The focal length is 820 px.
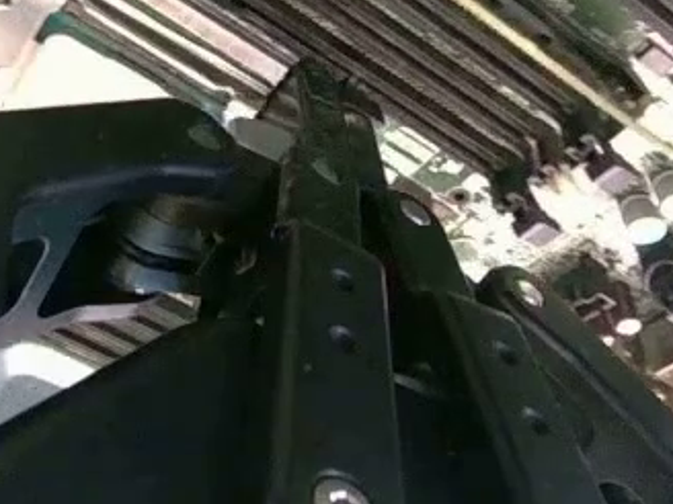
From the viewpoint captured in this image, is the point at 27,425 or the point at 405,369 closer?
the point at 27,425

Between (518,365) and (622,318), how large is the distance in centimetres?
12.2

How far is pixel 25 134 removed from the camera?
8.9cm

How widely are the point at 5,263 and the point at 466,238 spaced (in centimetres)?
14.3

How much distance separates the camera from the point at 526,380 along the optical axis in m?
0.092

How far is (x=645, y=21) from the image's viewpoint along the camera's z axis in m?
0.150

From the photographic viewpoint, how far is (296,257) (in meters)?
0.091

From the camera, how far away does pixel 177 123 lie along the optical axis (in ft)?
0.348

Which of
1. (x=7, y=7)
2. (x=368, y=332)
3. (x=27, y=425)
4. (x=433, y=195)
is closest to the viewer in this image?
(x=27, y=425)

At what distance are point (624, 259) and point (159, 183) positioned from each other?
14.1 centimetres

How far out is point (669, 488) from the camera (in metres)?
0.098

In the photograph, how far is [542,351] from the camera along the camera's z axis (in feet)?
0.366

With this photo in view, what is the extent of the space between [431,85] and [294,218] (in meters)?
0.077

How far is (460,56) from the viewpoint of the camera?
0.164m

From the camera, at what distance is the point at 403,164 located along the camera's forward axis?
0.613 ft

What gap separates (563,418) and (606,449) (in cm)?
1.8

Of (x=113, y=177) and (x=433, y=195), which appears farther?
(x=433, y=195)

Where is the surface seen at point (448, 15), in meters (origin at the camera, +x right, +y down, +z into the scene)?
(0.022, -0.046, 0.155)

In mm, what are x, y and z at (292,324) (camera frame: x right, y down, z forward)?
(-4, 7, 81)

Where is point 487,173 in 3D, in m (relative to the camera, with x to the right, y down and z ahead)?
(0.033, -0.018, 0.182)

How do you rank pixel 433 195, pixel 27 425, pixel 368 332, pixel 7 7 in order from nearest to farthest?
pixel 27 425 → pixel 368 332 → pixel 7 7 → pixel 433 195

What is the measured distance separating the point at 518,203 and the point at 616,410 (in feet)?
0.250

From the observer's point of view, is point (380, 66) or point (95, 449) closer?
point (95, 449)
